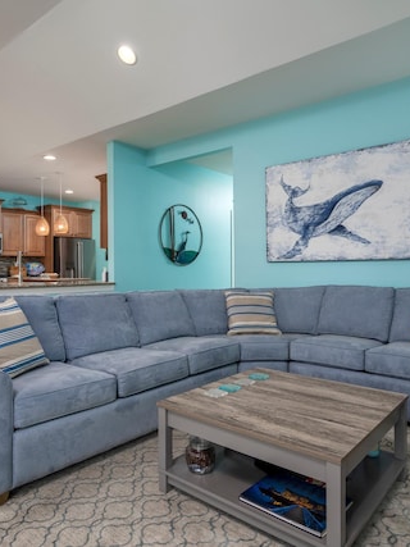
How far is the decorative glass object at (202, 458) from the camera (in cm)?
188.7
